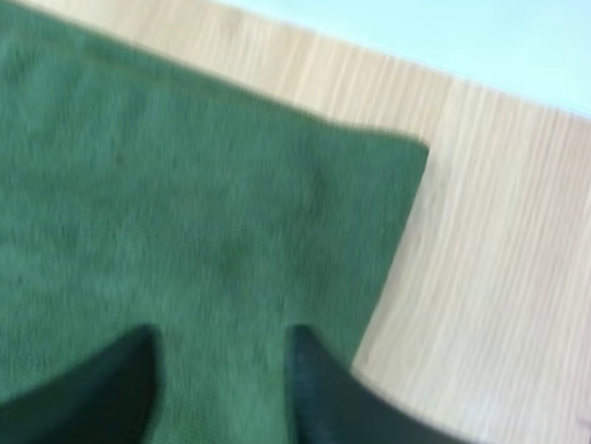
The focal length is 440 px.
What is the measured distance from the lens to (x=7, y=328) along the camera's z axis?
215mm

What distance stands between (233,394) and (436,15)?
0.762ft

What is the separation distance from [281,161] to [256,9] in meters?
0.097

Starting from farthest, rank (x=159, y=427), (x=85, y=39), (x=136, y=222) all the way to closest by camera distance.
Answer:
(x=85, y=39)
(x=136, y=222)
(x=159, y=427)

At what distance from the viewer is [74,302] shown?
0.715 feet

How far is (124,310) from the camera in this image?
217mm

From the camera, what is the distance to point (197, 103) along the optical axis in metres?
0.244

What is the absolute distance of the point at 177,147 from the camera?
23.8cm

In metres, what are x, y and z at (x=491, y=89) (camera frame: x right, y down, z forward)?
(0.107, -0.073, 0.245)

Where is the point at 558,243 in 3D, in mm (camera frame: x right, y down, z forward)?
(131, 11, 225)

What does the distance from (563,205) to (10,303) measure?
287 mm

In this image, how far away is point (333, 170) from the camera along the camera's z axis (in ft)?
0.767

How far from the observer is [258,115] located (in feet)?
0.795

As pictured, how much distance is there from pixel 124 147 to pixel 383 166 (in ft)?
0.461

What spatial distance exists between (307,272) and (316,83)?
0.107 m

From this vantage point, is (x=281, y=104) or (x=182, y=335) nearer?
(x=182, y=335)

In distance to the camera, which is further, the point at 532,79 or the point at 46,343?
the point at 532,79

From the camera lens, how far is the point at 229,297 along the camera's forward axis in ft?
0.716

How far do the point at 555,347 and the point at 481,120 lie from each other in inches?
4.74

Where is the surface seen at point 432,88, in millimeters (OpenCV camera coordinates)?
(75, -74, 246)

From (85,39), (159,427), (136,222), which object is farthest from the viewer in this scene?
(85,39)

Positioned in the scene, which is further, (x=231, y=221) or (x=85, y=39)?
(x=85, y=39)

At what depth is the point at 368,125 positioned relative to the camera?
0.792 feet
